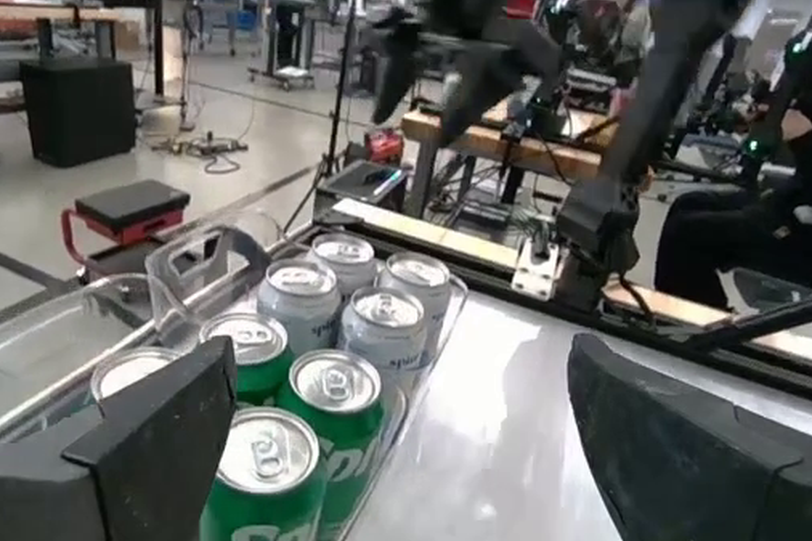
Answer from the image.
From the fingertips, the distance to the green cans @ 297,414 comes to 19 cm.
